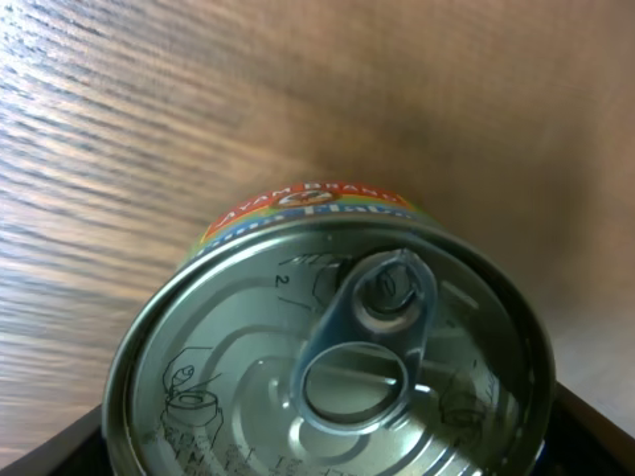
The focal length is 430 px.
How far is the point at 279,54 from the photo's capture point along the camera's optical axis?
86 mm

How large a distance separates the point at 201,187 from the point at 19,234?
3.7 cm

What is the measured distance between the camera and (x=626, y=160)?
105mm

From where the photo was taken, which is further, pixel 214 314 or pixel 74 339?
pixel 74 339

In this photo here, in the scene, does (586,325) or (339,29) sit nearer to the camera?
(339,29)

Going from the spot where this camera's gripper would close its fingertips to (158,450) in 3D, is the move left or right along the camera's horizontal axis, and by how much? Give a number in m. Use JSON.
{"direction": "left", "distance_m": 0.033}

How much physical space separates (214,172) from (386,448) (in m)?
0.066

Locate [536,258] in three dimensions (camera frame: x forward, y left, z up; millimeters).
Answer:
(110, -58, -5)

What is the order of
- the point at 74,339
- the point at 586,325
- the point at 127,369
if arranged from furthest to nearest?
the point at 586,325, the point at 74,339, the point at 127,369

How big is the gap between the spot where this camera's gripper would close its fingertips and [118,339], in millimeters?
52

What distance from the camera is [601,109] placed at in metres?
0.099

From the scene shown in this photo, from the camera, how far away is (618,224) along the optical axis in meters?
0.111

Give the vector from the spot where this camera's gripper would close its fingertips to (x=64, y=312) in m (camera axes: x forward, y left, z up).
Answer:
(0.001, 0.060, 0.018)

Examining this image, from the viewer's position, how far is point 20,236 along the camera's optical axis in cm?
9.0

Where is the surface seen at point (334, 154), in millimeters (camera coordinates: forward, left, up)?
(93, -4, 18)

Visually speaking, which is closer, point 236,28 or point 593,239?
point 236,28

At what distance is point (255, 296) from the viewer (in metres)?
0.073

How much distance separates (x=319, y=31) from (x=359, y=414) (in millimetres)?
75

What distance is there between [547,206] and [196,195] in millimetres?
85

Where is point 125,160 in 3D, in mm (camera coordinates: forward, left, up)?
(88, 38, 15)

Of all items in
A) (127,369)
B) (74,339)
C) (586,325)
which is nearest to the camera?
(127,369)

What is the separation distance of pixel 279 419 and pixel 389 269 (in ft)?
0.115

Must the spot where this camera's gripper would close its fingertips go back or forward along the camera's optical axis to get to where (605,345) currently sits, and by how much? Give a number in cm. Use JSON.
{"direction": "forward", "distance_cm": 3.0}

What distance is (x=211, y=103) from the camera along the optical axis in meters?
0.087

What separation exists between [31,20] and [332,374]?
0.083 metres

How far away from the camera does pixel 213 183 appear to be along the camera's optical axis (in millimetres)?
92

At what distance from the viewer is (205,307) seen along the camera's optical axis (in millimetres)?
73
